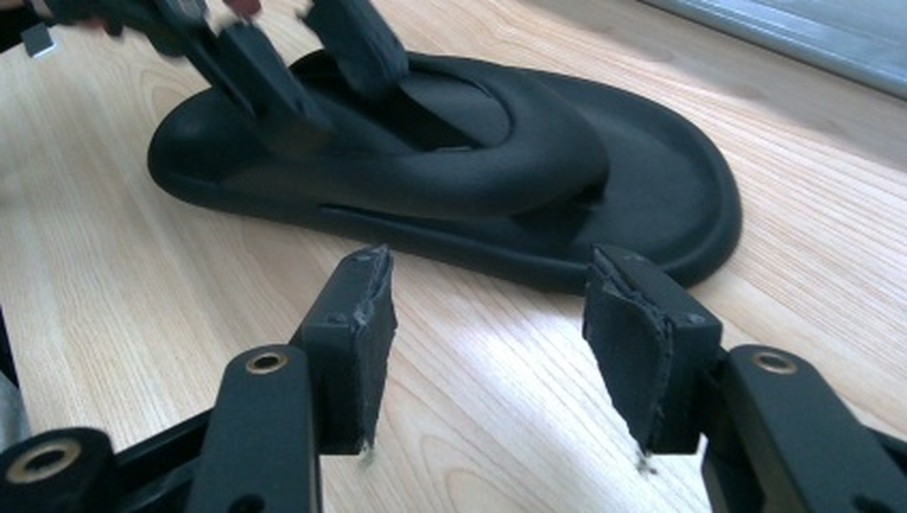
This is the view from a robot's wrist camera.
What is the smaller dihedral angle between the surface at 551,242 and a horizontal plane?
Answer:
11°
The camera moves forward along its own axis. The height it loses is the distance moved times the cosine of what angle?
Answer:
33°
